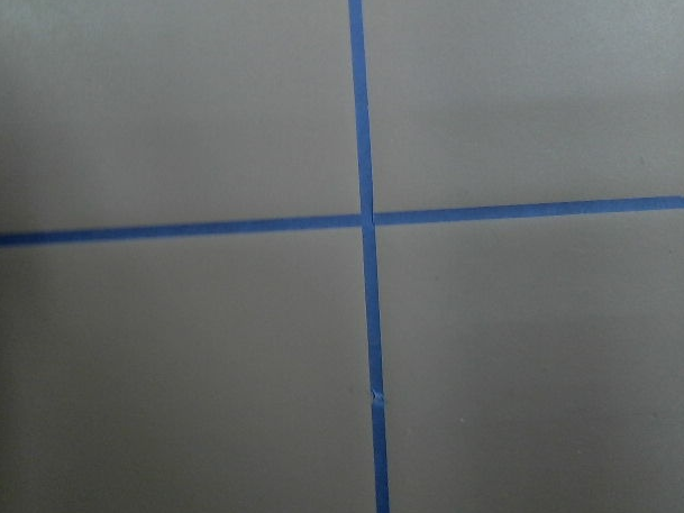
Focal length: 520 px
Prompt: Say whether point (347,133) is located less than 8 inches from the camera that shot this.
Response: nope

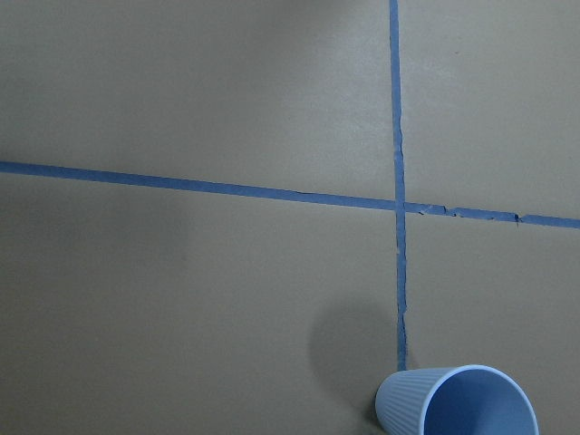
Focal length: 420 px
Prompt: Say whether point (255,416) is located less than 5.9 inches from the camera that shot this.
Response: nope

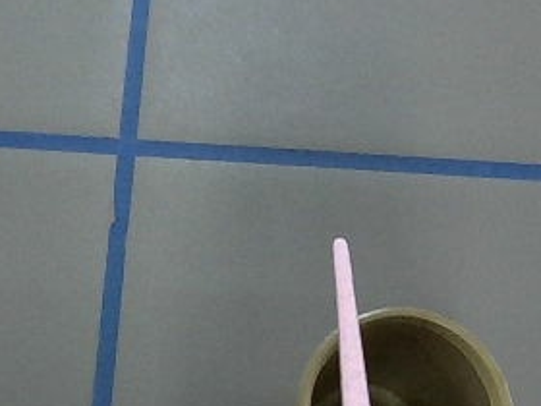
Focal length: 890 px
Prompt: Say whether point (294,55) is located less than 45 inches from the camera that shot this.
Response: yep

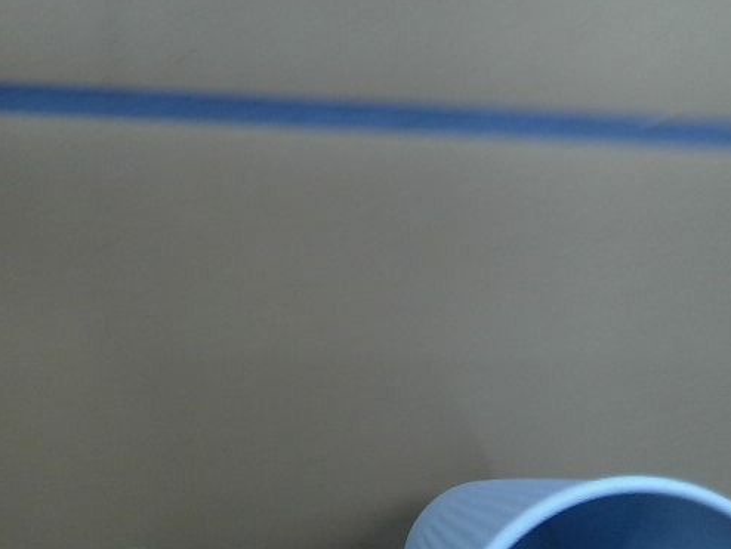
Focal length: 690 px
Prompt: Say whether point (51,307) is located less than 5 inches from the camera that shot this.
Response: nope

